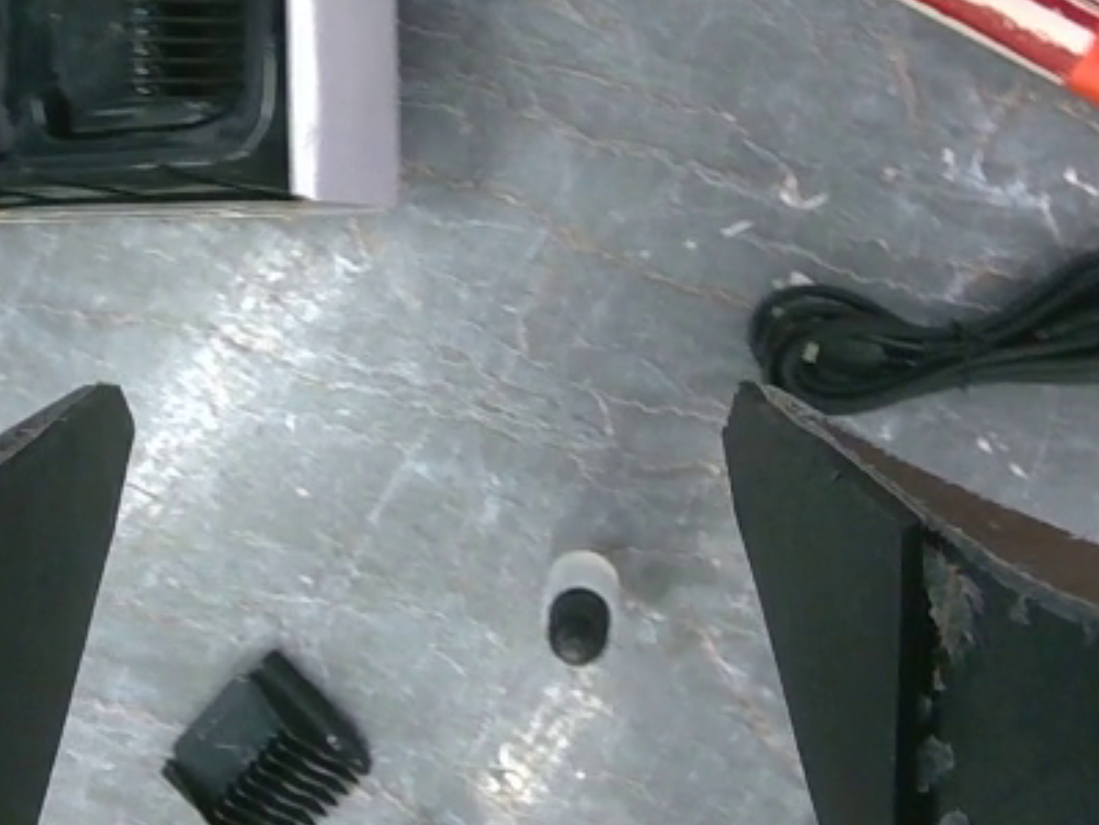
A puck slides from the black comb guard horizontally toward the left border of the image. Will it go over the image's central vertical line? no
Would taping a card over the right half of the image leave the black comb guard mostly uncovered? yes
